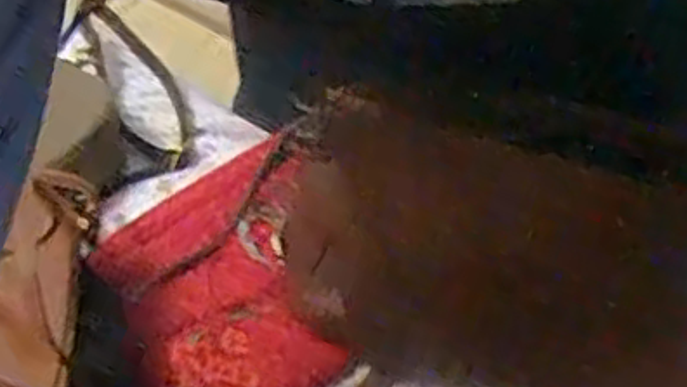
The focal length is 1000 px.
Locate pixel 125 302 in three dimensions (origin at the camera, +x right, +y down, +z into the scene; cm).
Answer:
(-14.6, 7.3, 66.2)

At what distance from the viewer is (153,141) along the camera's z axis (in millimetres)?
851

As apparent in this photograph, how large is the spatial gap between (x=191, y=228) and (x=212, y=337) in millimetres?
108

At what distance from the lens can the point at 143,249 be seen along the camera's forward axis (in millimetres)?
715

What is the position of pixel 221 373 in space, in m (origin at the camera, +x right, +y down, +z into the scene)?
(-0.081, 0.117, 0.655)

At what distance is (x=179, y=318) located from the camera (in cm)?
66.6

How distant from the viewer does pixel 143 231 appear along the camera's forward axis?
0.722m

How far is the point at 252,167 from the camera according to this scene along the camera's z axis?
799 millimetres

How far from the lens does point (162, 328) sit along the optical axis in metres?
0.655

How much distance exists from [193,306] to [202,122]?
0.224 m

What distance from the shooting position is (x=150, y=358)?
638 millimetres

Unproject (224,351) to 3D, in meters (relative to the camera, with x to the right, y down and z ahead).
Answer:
(-0.080, 0.105, 0.668)

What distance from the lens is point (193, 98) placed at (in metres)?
0.871

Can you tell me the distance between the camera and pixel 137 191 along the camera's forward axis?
789mm

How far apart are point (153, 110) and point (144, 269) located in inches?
7.96
